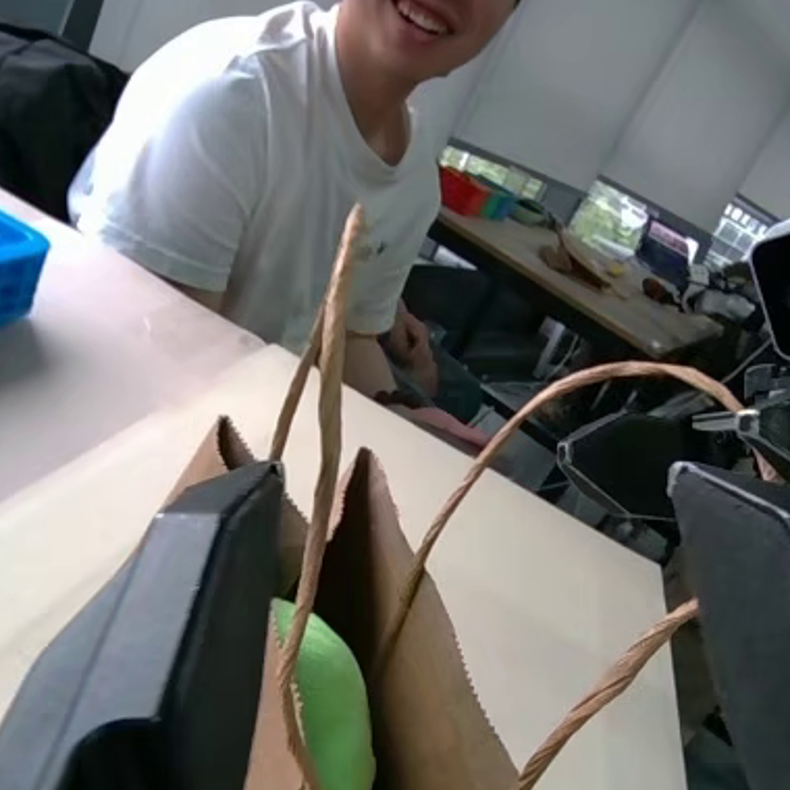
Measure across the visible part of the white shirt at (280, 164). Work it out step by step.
Actual span ≈ 36.9 cm
Opposite edges: (132, 79), (420, 244)
Apparent span = √((420 − 132)² + (244 − 79)²) = 332 px
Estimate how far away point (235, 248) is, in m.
0.819
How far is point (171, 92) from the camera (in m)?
0.771
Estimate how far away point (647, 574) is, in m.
0.658
